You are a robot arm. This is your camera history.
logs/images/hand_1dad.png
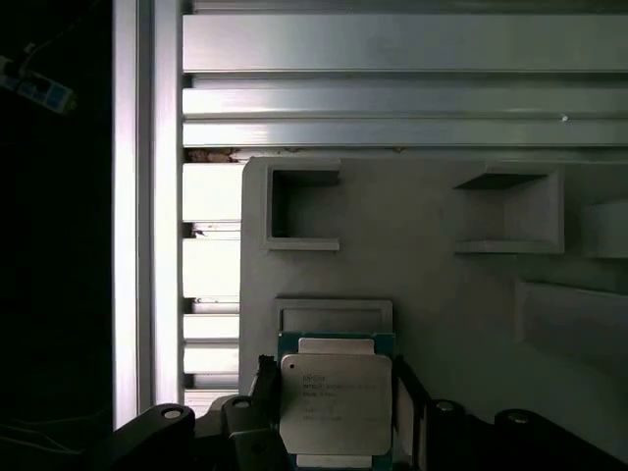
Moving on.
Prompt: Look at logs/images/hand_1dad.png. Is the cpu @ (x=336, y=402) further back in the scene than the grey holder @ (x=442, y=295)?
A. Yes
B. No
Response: B.

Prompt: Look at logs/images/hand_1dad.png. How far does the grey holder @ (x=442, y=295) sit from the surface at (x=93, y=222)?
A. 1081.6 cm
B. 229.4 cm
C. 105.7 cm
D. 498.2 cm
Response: C.

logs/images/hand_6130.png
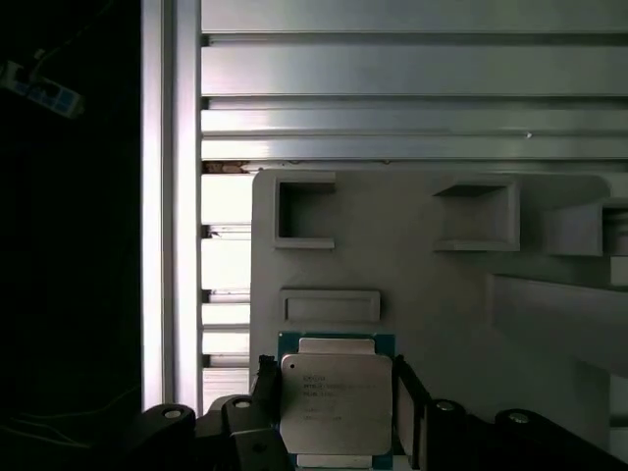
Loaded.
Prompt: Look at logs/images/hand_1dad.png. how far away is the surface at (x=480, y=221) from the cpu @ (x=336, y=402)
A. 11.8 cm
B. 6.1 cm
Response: A.

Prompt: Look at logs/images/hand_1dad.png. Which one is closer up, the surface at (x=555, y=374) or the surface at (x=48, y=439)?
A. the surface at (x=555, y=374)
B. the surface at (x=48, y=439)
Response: A.

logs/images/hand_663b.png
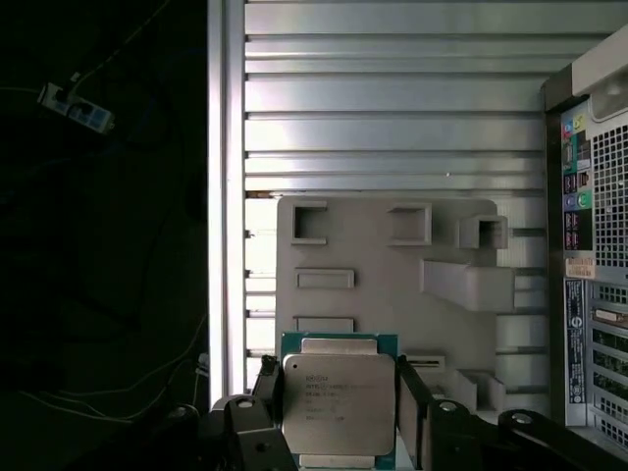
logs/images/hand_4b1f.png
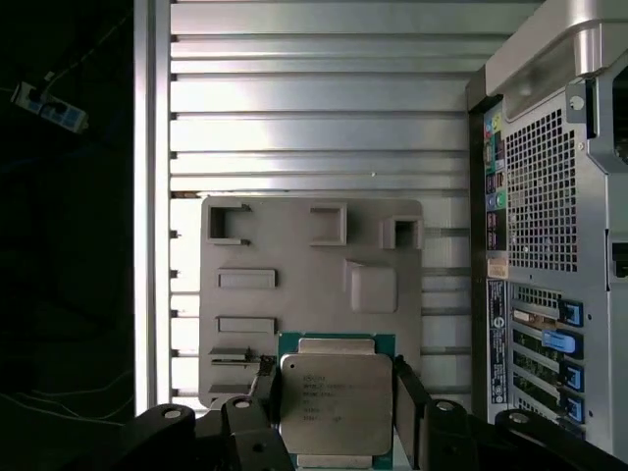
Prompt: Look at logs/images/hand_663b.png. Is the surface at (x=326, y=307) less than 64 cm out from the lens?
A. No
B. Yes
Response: B.

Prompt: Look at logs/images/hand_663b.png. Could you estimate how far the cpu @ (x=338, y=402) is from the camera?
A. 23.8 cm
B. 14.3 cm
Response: B.

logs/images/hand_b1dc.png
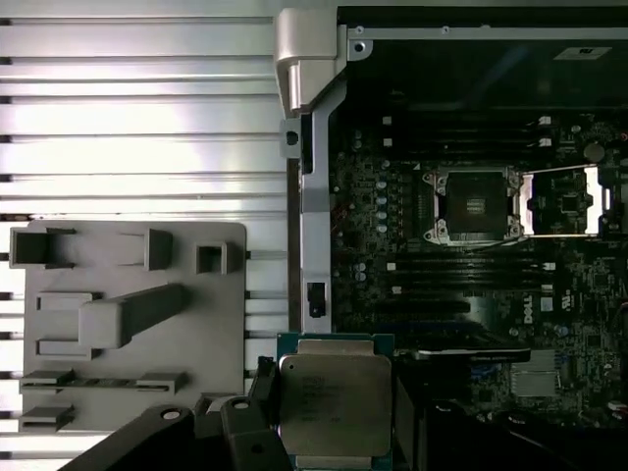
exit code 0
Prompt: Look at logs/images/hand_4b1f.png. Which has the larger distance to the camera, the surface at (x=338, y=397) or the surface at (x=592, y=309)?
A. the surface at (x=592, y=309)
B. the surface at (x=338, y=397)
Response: A.

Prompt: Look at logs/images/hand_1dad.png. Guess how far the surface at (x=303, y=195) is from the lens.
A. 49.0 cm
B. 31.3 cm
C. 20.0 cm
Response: C.

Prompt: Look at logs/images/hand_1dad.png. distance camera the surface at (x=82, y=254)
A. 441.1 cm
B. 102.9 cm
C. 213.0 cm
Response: B.

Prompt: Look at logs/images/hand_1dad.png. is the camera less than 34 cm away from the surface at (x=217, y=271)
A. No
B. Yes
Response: B.

